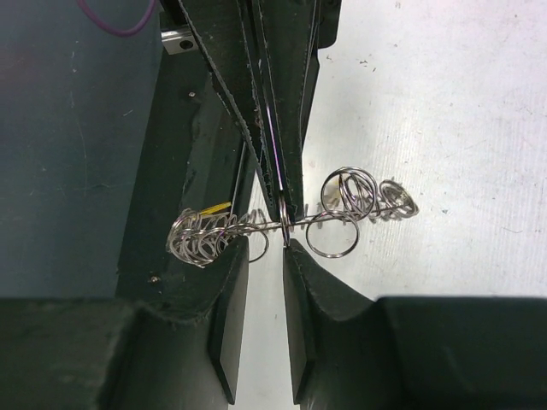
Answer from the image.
I wonder if the spot at (x=120, y=174) is further away from the camera than the spot at (x=469, y=184).

yes

I wonder if the spot at (x=195, y=309) is further away from the camera than the spot at (x=507, y=114).

no

I wonder if the spot at (x=287, y=164) is further away from the camera than the spot at (x=58, y=184).

no

